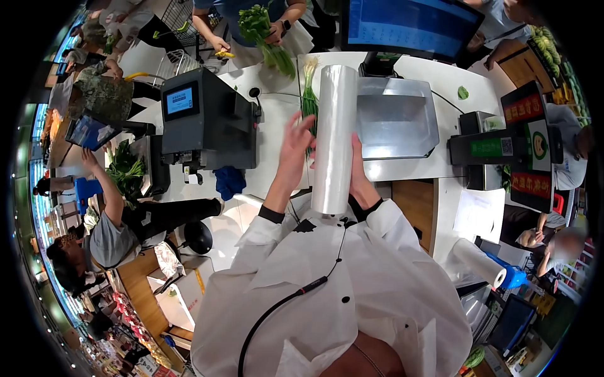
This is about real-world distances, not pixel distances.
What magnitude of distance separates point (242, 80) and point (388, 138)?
0.674 meters

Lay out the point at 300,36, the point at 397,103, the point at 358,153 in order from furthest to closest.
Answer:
the point at 300,36 → the point at 397,103 → the point at 358,153

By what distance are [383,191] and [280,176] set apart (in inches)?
54.98

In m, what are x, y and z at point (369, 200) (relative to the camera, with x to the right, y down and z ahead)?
(0.148, 0.015, 0.429)

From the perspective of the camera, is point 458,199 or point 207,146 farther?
point 458,199

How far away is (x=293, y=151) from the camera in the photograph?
0.394 meters

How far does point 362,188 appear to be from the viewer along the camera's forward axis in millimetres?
420

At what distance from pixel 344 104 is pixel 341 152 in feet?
0.323

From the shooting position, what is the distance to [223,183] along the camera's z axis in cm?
75.5

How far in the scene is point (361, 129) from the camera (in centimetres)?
59.9

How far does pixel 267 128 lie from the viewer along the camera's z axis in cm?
76.4

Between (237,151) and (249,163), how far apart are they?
0.228ft

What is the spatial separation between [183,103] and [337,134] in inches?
15.52

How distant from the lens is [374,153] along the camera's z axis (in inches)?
24.23

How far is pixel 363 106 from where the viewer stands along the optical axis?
58.4 cm

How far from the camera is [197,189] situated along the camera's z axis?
0.827 m

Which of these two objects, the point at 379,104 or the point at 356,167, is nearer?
the point at 356,167

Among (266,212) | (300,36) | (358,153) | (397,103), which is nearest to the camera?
(358,153)

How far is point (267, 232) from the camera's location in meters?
0.410

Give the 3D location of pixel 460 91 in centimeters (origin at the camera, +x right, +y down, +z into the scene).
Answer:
(79.7, -52.5, 64.1)

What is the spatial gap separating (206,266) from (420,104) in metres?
2.009

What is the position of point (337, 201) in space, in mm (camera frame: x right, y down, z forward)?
(67, 16, 399)

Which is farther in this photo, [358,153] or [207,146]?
[207,146]
